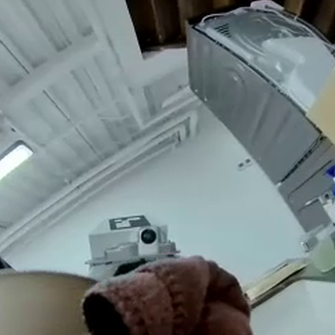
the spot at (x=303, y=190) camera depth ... 88.9 cm.
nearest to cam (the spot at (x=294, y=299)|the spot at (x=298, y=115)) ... The spot at (x=294, y=299).
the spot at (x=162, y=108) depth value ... 246.6 cm.
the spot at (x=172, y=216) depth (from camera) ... 260.7 cm.
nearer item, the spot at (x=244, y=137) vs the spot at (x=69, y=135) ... The spot at (x=244, y=137).
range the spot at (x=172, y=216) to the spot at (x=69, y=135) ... 158.3 cm.
